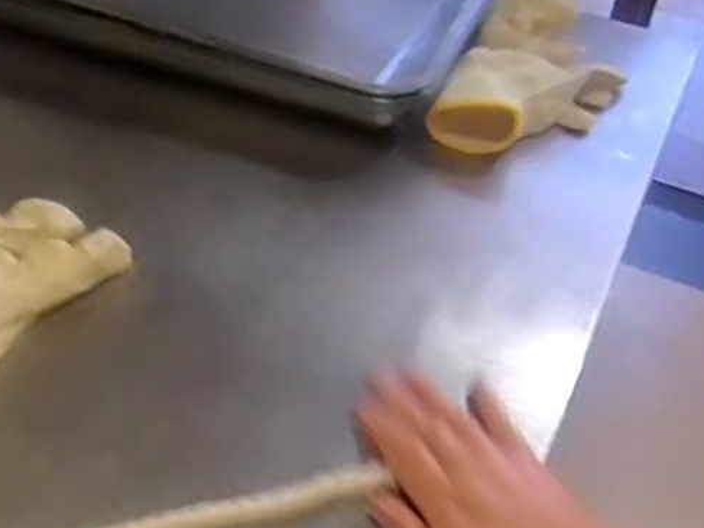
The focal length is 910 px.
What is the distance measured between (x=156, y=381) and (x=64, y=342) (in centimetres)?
6.0

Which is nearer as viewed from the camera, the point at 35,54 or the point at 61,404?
the point at 61,404

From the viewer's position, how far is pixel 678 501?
60.11 inches

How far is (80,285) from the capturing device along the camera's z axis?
22.03 inches

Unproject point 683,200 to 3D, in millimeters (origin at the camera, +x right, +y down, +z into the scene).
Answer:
(618, -120, 1690)

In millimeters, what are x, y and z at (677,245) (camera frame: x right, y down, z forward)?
(623, -38, 1737)

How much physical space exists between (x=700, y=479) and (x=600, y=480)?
0.16 metres

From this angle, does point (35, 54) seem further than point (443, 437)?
Yes

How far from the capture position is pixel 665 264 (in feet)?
5.83

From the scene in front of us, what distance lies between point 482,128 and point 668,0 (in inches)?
74.32

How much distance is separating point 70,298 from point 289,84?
256 mm

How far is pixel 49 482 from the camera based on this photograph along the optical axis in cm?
48.7

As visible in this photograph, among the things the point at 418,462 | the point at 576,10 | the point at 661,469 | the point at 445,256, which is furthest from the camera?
the point at 661,469

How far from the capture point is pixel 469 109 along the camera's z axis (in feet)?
2.27

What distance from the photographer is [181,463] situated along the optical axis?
0.51 meters

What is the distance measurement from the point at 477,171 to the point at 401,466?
0.29 metres

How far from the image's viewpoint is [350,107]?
696 mm

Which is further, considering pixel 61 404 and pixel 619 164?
pixel 619 164

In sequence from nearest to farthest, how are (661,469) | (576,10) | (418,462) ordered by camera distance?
(418,462) → (576,10) → (661,469)

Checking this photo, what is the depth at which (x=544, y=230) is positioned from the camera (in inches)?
28.09

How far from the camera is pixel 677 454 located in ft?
4.91

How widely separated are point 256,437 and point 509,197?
0.990 ft

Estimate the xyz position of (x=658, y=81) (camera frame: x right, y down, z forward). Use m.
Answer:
(0.274, -0.164, 0.807)
